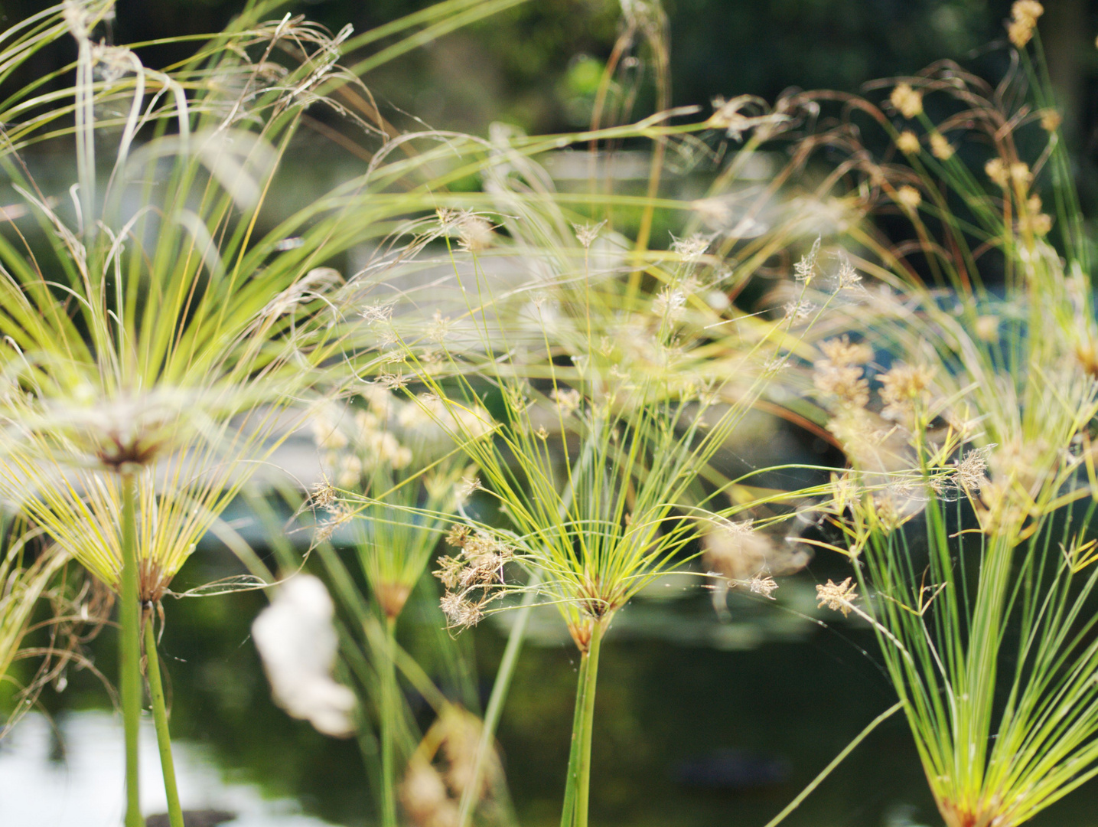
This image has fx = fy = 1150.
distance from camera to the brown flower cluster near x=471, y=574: 60.7 cm.
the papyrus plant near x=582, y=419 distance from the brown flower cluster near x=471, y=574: 11.6 cm.
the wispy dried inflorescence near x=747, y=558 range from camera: 82.8 cm.
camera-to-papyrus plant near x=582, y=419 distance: 66.3 cm.
